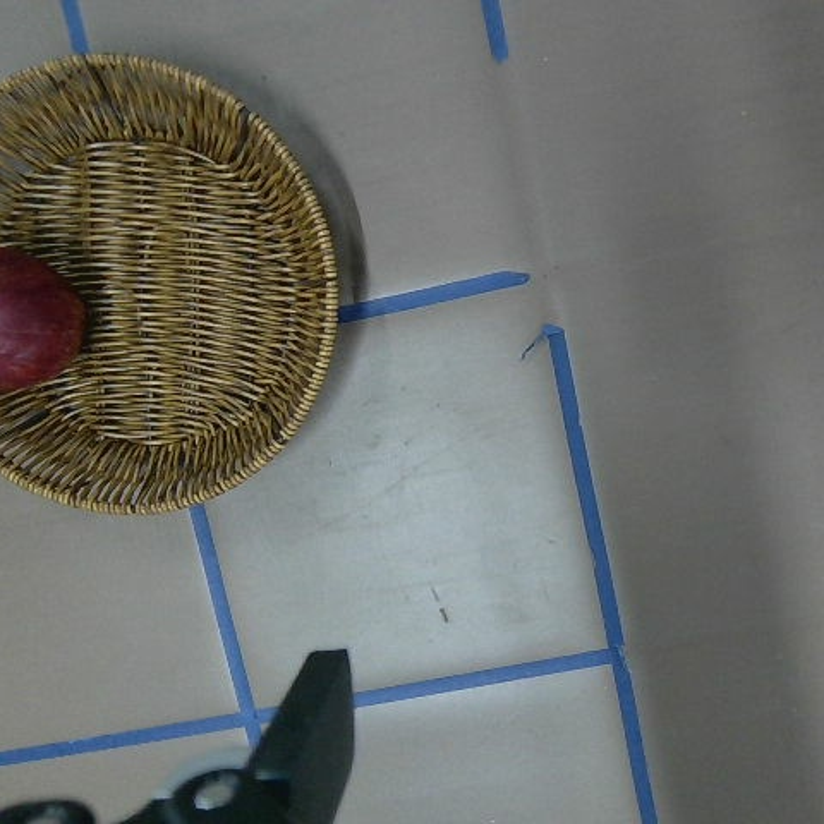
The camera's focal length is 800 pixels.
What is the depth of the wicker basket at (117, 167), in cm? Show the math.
Actual size ≈ 24.1 cm
Edge pixels: (148, 59), (148, 512)
Size in pixels = 512 - 59 = 453 px
Depth = focal length * actual size / size in pixels = 800 * 24.1 / 453 = 42.6 cm
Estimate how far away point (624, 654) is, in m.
0.483
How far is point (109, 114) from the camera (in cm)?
43.9
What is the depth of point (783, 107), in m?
0.439
